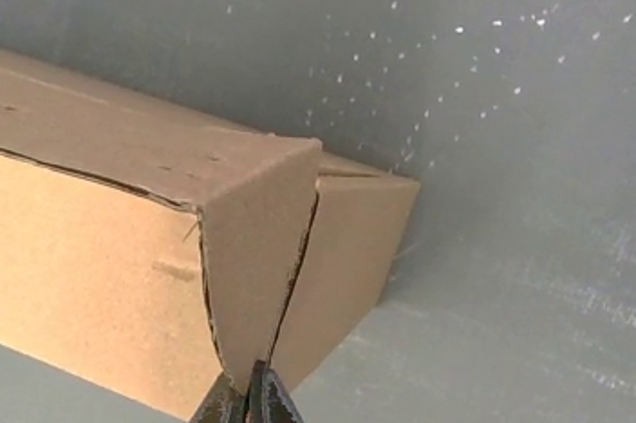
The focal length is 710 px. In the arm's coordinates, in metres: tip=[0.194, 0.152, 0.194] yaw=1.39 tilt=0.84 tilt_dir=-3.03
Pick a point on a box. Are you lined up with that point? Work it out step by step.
Box: at (132, 239)
Where the gripper would land if it went straight down: (335, 326)
Error right in the image ≈ -0.027 m
Error up in the image ≈ 0.030 m
Image right, in the arm's axes = (cos(yaw), sin(yaw)) = (cos(1.39), sin(1.39)) = (0.180, 0.984)
Image up, in the arm's axes = (-sin(yaw), cos(yaw)) = (-0.984, 0.180)
Move = error right * image right + error up * image up = -0.027 * (0.180, 0.984) + 0.030 * (-0.984, 0.180) = (-0.034, -0.021) m
Target = tip + move = (0.194, 0.152) + (-0.034, -0.021) = (0.160, 0.131) m
Length of the move = sqrt((-0.034)^2 + (-0.021)^2) = 0.040 m
Lined up (within 0.02 m)? 0.040 >= 0.02, so no
